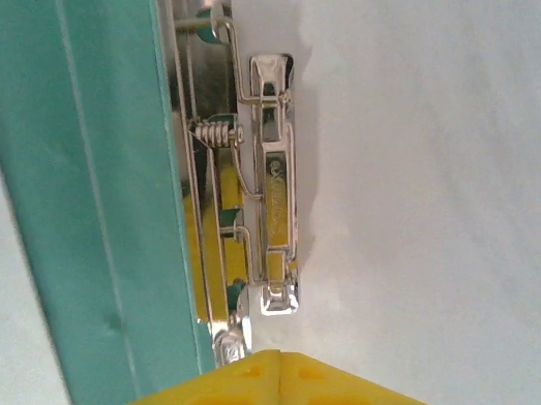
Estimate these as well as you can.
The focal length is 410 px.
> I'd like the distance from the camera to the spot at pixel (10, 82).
About 94 millimeters
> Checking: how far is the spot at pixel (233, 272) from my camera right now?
About 109 millimeters
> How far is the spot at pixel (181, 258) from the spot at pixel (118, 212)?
About 20 millimeters
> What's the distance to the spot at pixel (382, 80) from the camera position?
About 104 millimeters
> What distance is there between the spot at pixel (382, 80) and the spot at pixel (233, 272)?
About 63 millimeters
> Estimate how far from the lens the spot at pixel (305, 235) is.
About 112 millimeters
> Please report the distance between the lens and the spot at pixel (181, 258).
About 111 millimeters
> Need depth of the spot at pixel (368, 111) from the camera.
About 105 millimeters
